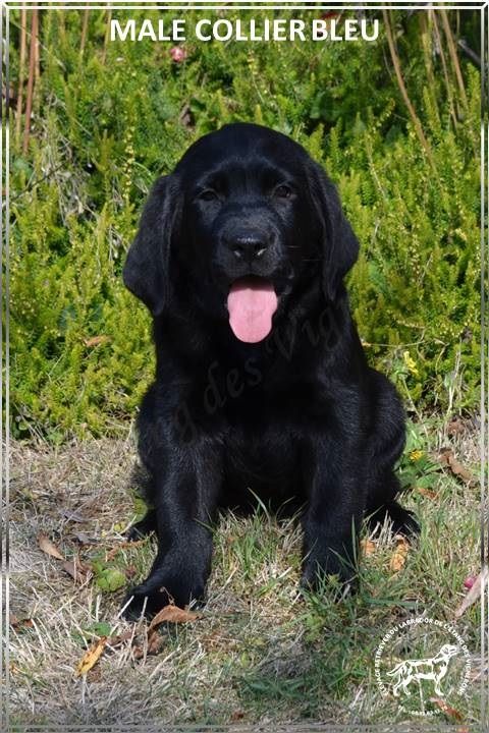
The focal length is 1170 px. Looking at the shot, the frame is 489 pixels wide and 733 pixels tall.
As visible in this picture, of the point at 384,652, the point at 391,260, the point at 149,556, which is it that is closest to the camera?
the point at 384,652

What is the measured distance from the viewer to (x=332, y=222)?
10.9 feet

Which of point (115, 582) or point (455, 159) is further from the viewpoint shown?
point (455, 159)

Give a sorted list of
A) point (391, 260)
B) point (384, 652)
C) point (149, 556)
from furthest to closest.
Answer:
point (391, 260) > point (149, 556) > point (384, 652)

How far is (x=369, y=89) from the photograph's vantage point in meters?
5.53

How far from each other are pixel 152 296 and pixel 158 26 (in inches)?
111

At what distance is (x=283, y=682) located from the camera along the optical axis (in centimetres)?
281

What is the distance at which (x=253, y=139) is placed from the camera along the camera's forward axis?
10.5 ft

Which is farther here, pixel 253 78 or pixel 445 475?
pixel 253 78

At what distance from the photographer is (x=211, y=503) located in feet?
11.0

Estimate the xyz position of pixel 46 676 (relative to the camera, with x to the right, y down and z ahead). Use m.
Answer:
(-0.49, 0.77, 2.88)

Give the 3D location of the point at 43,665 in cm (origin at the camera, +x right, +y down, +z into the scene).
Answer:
(-51, 75, 293)

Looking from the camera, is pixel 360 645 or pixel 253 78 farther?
pixel 253 78

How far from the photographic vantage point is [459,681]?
2779mm

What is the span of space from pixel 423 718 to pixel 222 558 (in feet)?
2.85

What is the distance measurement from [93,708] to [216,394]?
0.93 m

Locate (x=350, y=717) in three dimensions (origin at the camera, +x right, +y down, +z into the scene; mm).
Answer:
(248, 816, 2711)

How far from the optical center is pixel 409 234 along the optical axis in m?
4.80

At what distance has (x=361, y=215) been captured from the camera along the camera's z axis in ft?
16.0

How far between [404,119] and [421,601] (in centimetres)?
295

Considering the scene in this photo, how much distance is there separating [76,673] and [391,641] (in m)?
0.79

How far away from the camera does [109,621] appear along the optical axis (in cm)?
311

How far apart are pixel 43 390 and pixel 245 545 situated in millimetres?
1585
